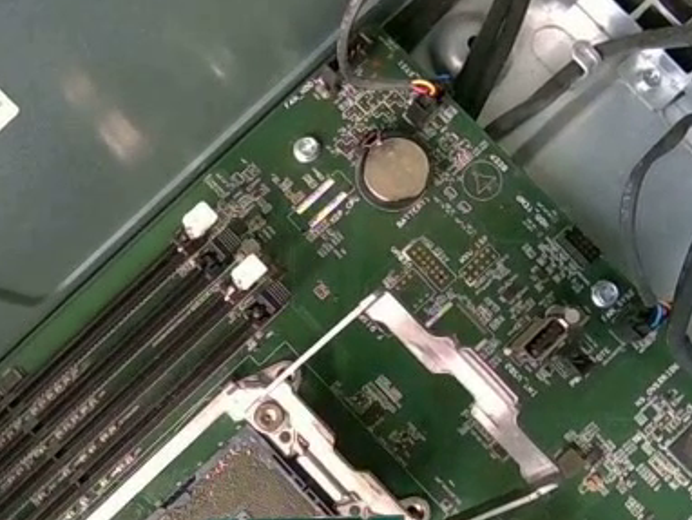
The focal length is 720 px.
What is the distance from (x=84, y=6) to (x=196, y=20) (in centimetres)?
3.8

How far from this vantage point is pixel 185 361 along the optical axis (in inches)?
8.27

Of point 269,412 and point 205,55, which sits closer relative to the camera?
point 205,55

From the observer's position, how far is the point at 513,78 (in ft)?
0.835

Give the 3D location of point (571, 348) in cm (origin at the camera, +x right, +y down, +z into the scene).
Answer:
(6.7, 2.7, 22.4)

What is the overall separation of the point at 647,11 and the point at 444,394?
0.135 meters

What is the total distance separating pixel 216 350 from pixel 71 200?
68 millimetres

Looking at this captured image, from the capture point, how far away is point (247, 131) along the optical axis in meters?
0.223

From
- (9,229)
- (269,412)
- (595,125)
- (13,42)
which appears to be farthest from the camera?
(595,125)

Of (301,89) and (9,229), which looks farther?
(301,89)

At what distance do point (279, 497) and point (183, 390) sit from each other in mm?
43

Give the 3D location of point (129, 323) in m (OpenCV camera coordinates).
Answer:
(-0.065, 0.019, 0.210)

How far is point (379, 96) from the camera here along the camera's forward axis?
230mm

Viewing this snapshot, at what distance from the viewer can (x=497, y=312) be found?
22.5 cm

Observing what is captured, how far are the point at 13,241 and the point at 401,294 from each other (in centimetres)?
11.4

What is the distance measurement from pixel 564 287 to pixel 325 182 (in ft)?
0.261

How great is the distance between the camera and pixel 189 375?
206 mm

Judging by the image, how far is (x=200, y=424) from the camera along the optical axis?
20.8 cm

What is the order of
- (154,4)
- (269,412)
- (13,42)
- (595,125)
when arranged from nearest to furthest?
(13,42)
(154,4)
(269,412)
(595,125)

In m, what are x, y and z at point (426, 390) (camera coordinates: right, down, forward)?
(0.024, 0.040, 0.218)

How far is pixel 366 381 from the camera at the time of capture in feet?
0.711

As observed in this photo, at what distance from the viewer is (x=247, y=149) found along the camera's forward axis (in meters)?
0.223

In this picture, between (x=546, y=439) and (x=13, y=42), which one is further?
(x=546, y=439)
